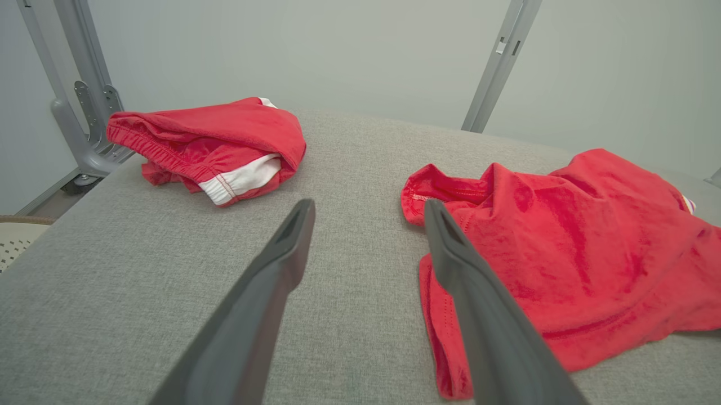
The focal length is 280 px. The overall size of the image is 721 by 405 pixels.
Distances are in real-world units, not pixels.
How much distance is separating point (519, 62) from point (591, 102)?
267mm

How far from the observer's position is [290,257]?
0.265ft

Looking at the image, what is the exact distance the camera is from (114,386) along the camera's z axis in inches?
5.57

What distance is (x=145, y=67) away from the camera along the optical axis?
2.223ft

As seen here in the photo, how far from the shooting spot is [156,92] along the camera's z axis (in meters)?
0.717

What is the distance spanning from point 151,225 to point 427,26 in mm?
684

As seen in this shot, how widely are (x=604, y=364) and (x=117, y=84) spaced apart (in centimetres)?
105.1

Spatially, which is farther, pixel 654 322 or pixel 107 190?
pixel 107 190

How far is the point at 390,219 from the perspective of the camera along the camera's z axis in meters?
0.260

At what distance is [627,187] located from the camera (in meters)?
0.315

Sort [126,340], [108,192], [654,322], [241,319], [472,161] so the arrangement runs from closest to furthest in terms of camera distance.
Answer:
[241,319] → [126,340] → [654,322] → [108,192] → [472,161]

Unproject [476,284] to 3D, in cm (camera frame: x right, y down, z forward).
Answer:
(3.0, 2.3, 7.0)

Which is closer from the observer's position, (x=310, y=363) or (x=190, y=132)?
(x=310, y=363)

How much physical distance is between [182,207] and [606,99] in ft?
3.434

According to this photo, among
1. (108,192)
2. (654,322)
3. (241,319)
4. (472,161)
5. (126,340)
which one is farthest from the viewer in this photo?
(472,161)

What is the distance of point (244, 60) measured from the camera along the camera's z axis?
679mm

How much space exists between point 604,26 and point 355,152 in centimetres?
76.9

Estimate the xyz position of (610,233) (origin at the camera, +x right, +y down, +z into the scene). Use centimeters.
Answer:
(23.2, 3.6, 24.7)

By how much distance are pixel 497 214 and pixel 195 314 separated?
226mm

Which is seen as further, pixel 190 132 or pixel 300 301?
pixel 190 132

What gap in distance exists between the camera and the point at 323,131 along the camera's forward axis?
0.383 metres

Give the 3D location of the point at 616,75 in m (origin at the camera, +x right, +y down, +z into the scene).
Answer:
(0.698, -0.326, 0.718)

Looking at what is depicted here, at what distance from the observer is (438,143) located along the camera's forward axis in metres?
0.407
